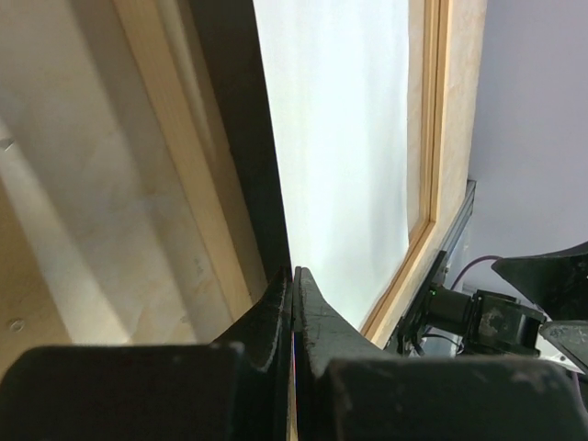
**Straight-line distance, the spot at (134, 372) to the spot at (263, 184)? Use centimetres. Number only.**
18.7

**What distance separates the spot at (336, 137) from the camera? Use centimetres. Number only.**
27.4

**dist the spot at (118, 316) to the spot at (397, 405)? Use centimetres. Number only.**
15.4

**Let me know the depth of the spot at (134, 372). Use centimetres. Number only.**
3.2

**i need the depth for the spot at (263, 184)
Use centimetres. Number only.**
21.6

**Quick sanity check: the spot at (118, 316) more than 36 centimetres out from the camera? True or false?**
False

